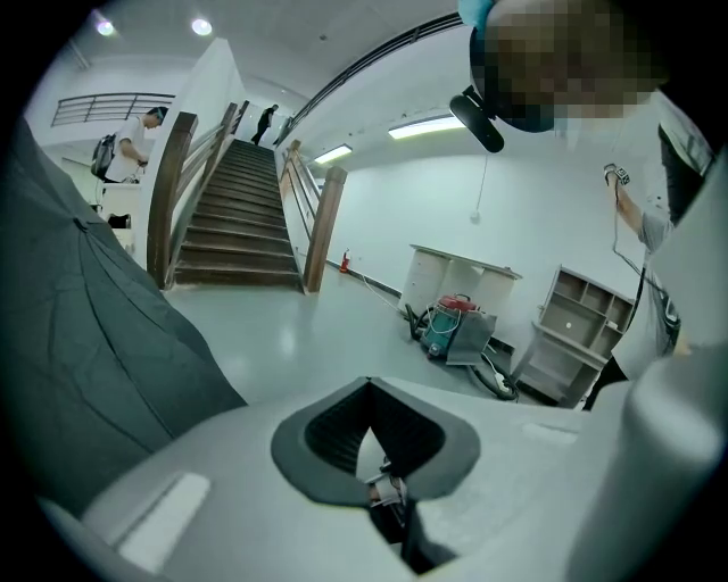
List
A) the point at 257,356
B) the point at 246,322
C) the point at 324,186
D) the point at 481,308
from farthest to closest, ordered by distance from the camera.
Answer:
the point at 324,186
the point at 481,308
the point at 246,322
the point at 257,356

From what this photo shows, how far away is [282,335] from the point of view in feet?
2.992

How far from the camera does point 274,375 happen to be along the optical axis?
63.3cm

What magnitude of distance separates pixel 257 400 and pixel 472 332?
1.156 m

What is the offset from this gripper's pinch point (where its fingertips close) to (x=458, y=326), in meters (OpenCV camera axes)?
(0.567, 0.150, 0.881)

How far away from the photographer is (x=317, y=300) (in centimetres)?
156.0

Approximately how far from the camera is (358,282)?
9.202 feet

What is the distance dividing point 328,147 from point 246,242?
291.7 centimetres

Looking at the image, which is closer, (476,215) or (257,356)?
(257,356)

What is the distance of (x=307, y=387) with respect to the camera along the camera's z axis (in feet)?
2.083

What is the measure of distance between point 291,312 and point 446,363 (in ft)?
3.690

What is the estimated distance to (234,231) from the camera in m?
1.557

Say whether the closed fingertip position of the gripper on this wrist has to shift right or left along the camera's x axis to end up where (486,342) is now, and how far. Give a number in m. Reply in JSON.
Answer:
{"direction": "right", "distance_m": 0.799}

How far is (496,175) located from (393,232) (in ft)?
5.168

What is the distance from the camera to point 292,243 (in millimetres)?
1967

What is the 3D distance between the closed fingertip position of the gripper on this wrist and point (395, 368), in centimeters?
89.4

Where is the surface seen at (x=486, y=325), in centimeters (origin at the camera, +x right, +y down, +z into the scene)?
(75.3, 19.8, 95.2)

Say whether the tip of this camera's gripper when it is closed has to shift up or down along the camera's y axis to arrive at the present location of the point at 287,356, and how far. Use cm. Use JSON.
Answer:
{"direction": "down", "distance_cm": 24.9}

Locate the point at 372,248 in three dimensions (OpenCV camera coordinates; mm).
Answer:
(104, -770, 2834)

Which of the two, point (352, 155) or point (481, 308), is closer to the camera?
point (481, 308)

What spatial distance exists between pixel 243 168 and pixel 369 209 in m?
2.441

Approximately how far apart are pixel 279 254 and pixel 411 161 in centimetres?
234.1

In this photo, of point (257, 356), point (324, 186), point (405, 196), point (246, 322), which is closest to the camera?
point (257, 356)

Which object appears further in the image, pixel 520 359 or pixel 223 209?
pixel 223 209

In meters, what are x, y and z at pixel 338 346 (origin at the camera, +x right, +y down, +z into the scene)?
(-0.163, 0.305, 0.982)

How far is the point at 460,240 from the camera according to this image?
72.78 inches

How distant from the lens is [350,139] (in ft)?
8.371
